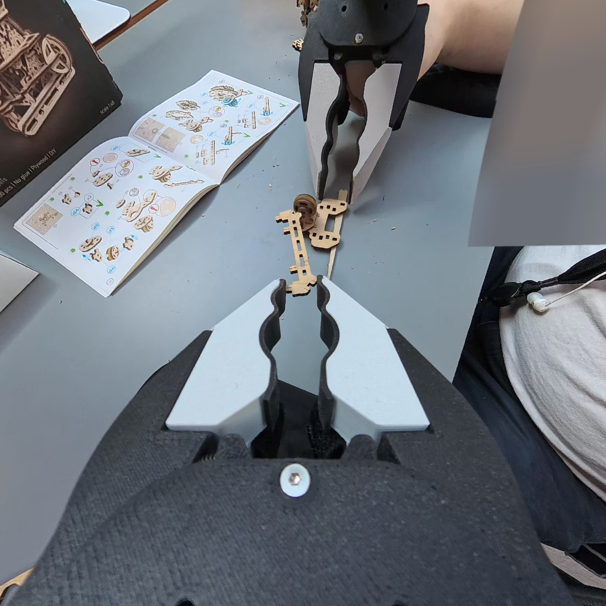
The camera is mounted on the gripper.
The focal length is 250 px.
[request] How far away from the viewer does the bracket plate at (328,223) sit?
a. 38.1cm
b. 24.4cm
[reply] b
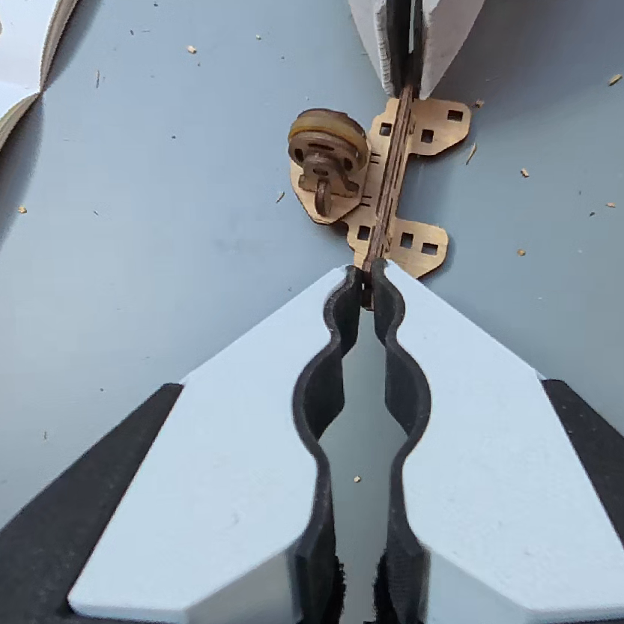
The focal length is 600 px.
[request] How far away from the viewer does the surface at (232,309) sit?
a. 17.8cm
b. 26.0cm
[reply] a
